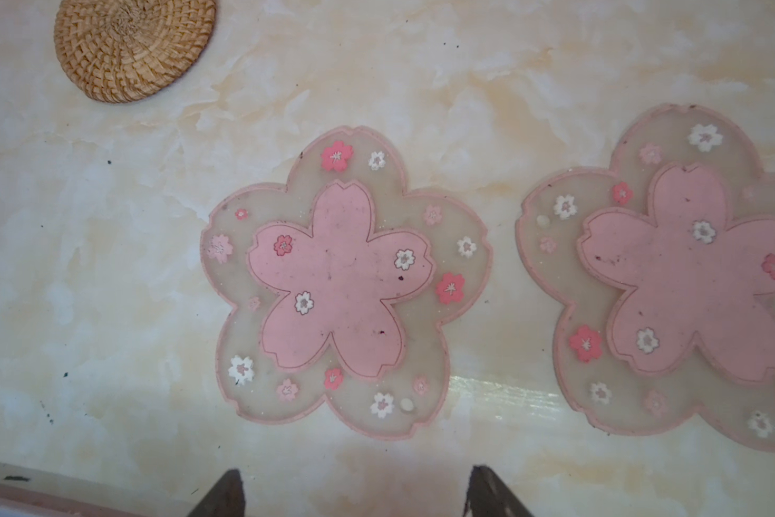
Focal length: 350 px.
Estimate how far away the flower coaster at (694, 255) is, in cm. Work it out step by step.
Physical size ≈ 14.7 cm
Edge pixels: (679, 423), (693, 105)
Size in the image = √((693 − 679)² + (423 − 105)²) = 318 px
Distance = focal length × physical size ÷ size in the image = 350 × 14.7 ÷ 318 = 16.2 cm
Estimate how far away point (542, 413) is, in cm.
16.7
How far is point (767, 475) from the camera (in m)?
0.153
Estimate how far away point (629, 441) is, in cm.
16.1
